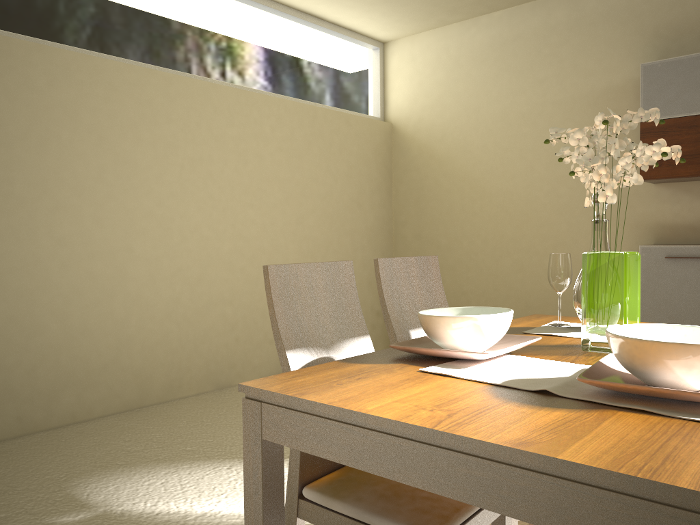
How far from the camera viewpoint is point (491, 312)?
5.15ft

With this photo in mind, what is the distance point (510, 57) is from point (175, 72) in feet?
8.95

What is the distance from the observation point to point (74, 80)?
3.57m

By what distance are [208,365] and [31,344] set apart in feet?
4.03

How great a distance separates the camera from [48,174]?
3.47 metres

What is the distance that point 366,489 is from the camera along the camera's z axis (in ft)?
4.76

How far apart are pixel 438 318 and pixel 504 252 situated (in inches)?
154

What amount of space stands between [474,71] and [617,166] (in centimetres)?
412

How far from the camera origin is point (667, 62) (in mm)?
3983

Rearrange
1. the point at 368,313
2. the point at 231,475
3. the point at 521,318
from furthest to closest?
1. the point at 368,313
2. the point at 231,475
3. the point at 521,318

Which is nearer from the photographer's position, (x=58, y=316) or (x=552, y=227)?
(x=58, y=316)

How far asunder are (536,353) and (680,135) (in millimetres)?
3137

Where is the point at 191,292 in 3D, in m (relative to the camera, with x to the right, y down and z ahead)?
(-1.10, 0.21, 4.20)

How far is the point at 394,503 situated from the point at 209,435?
7.27 feet

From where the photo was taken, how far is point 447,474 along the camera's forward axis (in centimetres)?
91

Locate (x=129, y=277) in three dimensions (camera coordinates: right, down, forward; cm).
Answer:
(-140, 9, 386)

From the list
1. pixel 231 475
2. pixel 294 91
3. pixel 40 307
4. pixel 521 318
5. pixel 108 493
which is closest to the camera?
pixel 521 318

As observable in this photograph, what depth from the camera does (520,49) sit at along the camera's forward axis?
197 inches

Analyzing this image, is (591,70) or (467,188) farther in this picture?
(467,188)

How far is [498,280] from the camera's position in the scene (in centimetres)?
521

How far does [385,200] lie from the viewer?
584 centimetres

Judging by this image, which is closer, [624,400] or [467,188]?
[624,400]

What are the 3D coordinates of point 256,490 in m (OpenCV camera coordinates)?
(-0.19, 0.46, 1.21)
